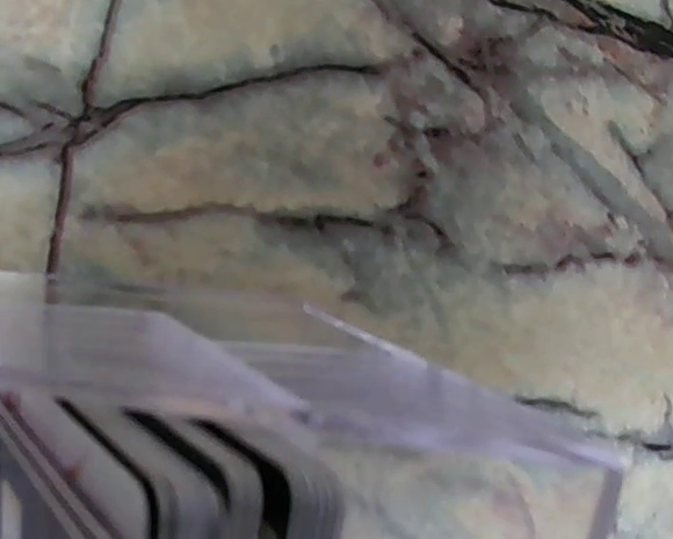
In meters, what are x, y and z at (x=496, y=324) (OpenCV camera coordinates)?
(0.029, 0.009, 0.140)

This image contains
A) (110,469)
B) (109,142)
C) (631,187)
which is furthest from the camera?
(631,187)

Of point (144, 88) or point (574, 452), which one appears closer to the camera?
point (144, 88)

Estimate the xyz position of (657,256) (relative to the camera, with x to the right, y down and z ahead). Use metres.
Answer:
(0.065, -0.004, 0.147)

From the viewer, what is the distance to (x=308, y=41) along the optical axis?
0.417 ft

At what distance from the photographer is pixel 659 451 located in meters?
0.153

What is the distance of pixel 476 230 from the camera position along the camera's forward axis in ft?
0.450

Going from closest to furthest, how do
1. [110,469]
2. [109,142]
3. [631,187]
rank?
[110,469], [109,142], [631,187]

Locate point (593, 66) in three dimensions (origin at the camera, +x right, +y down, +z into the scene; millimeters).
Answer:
(50, -39, 139)

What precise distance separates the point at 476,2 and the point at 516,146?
2.7 cm

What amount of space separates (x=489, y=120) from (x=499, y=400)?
51 millimetres

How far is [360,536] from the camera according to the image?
0.140 meters

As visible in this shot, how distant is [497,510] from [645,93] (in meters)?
0.087

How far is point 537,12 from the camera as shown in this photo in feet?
0.444

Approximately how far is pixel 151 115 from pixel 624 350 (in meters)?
0.099

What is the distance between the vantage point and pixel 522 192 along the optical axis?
138 millimetres

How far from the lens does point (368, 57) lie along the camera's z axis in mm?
130

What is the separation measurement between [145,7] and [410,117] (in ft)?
0.157

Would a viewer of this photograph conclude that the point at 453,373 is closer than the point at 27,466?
No

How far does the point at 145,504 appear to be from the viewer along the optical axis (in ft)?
0.209

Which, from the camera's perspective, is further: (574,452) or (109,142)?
(574,452)

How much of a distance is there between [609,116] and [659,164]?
1.5 cm

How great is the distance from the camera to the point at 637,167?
0.470 ft
